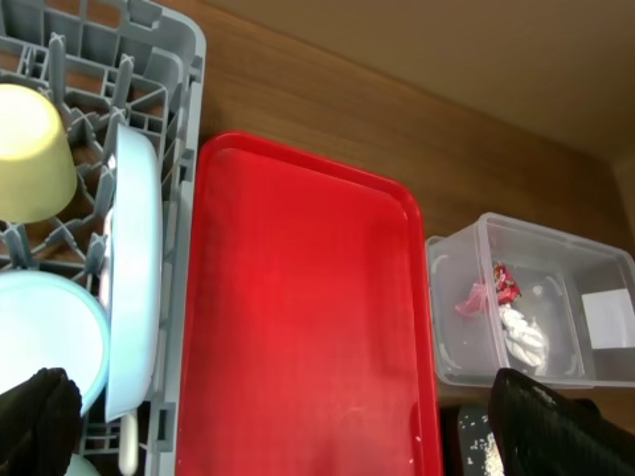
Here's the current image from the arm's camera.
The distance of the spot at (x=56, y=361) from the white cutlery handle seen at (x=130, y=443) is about 9.8 cm.
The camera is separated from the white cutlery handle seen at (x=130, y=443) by 30.0 cm.
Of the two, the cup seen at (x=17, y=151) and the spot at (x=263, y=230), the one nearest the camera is the cup seen at (x=17, y=151).
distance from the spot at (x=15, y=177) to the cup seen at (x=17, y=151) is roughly 2.2 cm
